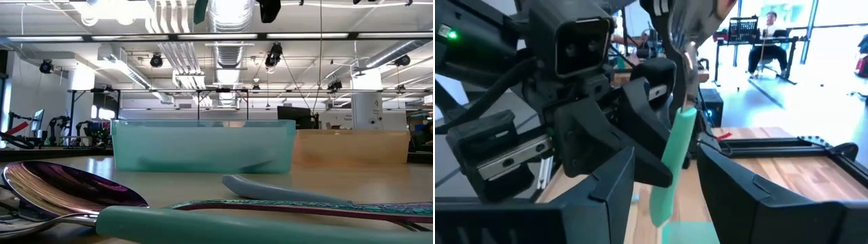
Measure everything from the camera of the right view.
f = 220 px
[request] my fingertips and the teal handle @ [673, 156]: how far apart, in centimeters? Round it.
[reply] Approximately 2 cm
